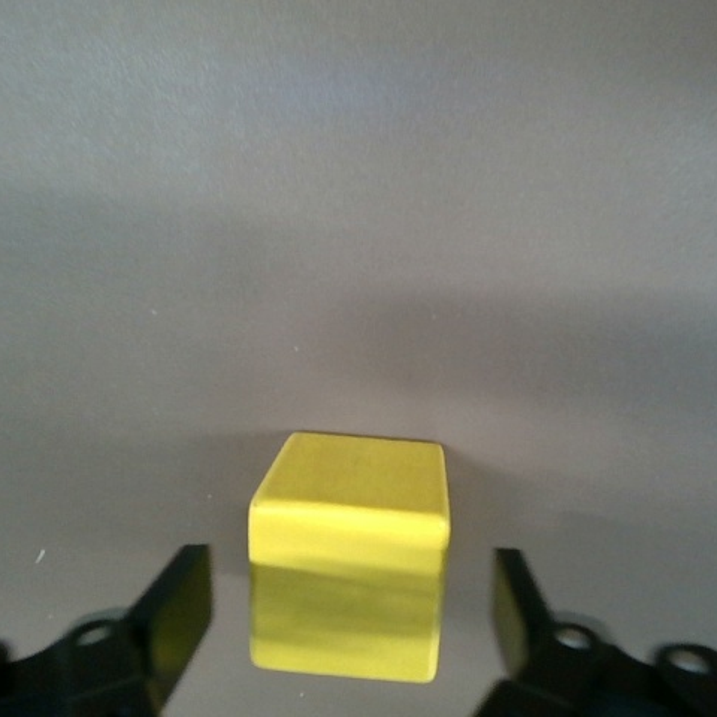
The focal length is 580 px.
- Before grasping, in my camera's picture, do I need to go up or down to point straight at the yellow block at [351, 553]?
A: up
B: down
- A
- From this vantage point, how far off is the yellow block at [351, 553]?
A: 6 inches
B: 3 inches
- A
